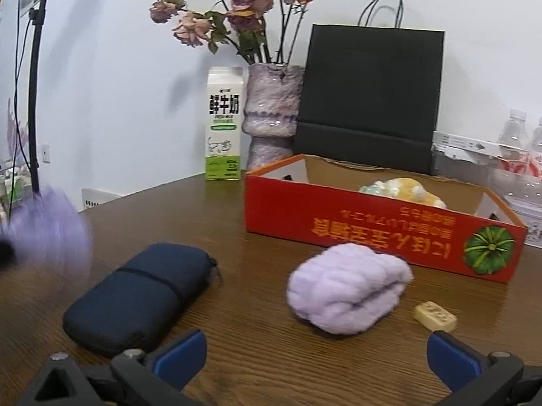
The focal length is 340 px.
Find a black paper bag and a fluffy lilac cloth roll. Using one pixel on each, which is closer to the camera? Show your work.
Black paper bag: pixel (370, 97), depth ~ 53.8 cm
Fluffy lilac cloth roll: pixel (347, 289), depth ~ 22.0 cm
Depths: 22.0 < 53.8
Closer: fluffy lilac cloth roll
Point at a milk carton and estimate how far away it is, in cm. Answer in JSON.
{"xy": [224, 125], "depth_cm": 61.1}
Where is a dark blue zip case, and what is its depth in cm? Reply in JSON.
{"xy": [139, 293], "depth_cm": 21.8}
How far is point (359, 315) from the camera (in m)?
0.236
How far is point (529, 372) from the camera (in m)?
0.078
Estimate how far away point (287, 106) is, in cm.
59.9
